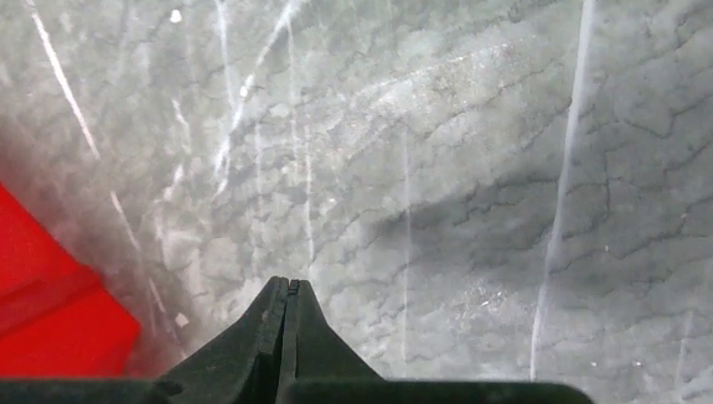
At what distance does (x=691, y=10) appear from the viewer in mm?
120

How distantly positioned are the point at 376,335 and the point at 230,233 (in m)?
0.065

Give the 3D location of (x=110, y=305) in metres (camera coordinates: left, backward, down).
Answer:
(0.111, -0.233, 0.047)

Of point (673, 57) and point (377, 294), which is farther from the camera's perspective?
point (377, 294)

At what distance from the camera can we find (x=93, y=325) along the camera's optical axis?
0.720ft

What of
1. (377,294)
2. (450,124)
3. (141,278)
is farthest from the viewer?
(141,278)

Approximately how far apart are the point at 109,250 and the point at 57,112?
0.063 meters

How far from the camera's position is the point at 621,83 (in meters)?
0.129

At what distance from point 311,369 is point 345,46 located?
10.2 centimetres

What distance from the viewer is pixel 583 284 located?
0.478 ft

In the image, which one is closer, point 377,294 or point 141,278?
point 377,294

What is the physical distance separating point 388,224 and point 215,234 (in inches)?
2.80

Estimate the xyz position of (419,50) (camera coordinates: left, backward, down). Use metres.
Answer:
(-0.016, -0.146, -0.040)

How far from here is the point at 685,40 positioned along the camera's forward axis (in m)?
0.122

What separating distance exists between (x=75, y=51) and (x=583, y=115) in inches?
7.20

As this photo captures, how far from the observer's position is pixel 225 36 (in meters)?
0.171

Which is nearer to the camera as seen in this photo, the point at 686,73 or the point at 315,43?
the point at 686,73

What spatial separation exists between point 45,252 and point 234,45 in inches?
5.66

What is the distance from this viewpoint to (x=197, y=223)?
0.201 meters

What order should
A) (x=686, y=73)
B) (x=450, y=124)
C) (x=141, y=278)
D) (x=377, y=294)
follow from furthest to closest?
(x=141, y=278)
(x=377, y=294)
(x=450, y=124)
(x=686, y=73)

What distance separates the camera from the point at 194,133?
189 millimetres

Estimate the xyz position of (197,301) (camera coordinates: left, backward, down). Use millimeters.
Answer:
(65, -214, 41)

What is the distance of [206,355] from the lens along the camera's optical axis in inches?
3.41
